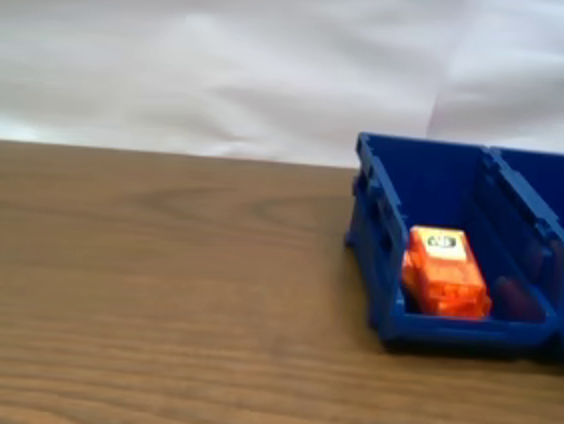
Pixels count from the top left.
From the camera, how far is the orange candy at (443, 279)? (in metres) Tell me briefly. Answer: It's about 0.389 meters away.
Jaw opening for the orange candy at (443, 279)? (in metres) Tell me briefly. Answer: 0.047 meters, roughly.
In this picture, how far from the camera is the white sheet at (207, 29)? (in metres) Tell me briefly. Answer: Roughly 0.558 meters from the viewpoint.
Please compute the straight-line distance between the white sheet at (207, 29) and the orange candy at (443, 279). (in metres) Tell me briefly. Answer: It comes to 0.309 meters.
